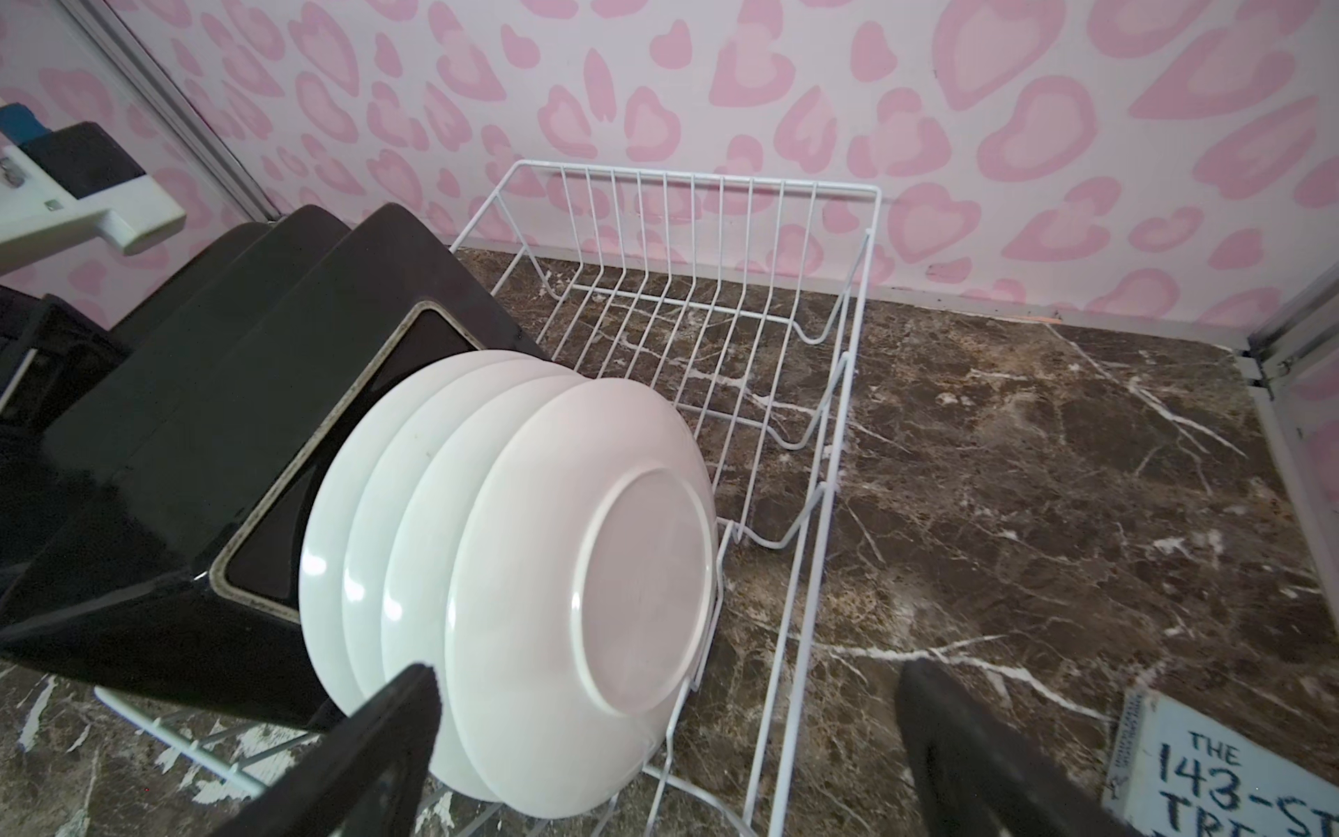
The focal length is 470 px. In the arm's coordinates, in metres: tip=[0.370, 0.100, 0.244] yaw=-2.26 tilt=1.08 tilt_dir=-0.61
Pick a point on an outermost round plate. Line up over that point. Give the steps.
Outermost round plate: pixel (580, 580)
Where the gripper would land: (713, 741)
Gap right in the picture ≈ -0.046 m
Gap up in the picture ≈ 0.048 m
Picture right, in the arm's axes = (cos(yaw), sin(yaw)) = (cos(-2.26), sin(-2.26)) = (-0.636, -0.772)
Picture up, in the arm's axes = (-sin(yaw), cos(yaw)) = (0.772, -0.636)
Move = gap right × picture right + gap up × picture up = -0.046 × (-0.636, -0.772) + 0.048 × (0.772, -0.636) = (0.066, 0.005) m
Goal = tip + move = (0.370, 0.100) + (0.066, 0.005) = (0.436, 0.105) m
Length of the move = √(0.066² + 0.005²) = 0.066 m
Lined up before moving (within 0.02 m)? 0.066 ≥ 0.02, so no
